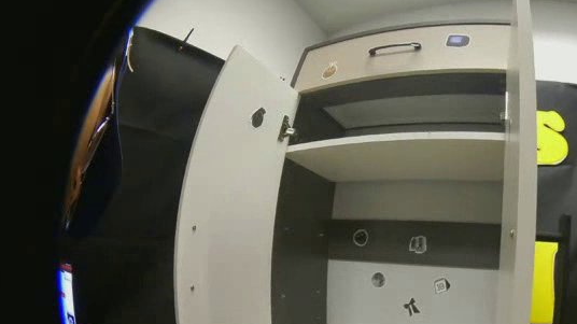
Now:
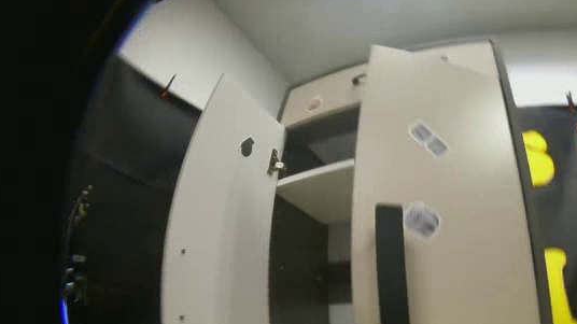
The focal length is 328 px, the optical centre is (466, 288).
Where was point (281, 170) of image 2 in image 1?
[292, 136]
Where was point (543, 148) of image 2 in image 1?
[559, 128]
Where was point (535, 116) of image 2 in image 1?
[558, 95]
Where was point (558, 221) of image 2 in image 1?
[560, 204]
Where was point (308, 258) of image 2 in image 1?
[312, 212]
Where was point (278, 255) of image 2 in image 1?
[283, 219]
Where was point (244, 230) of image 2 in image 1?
[252, 199]
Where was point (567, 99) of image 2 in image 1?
out of view
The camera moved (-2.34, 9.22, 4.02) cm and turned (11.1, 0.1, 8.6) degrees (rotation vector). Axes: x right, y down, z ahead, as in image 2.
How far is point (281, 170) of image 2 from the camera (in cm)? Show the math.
Same point in image 1: (292, 136)
Lens distortion: too large to triangulate
Depth ~ 60.6 cm
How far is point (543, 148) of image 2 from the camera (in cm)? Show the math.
Same point in image 1: (559, 128)
Lens distortion: too large to triangulate
Depth ~ 101.2 cm
